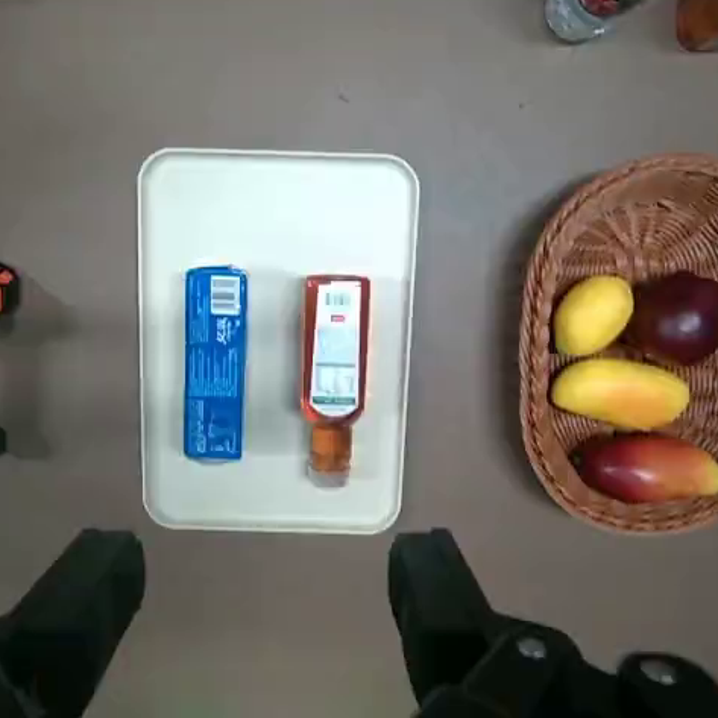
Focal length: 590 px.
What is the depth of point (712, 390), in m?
0.57
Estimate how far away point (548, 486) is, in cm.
54.4
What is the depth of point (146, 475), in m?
0.60
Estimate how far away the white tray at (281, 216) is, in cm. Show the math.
True size ≈ 38.1 cm
Edge pixels: (269, 530), (279, 153)
Size in the image = √((279 − 269)² + (530 − 153)²) = 377 px
Depth = focal length × true size / size in the image = 590 × 38.1 / 377 = 59.6 cm
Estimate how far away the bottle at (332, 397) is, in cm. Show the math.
True size ≈ 18.7 cm
Edge pixels: (329, 473), (338, 275)
Size in the image = √((338 − 329)² + (473 − 275)²) = 198 px
Depth = focal length × true size / size in the image = 590 × 18.7 / 198 = 55.7 cm
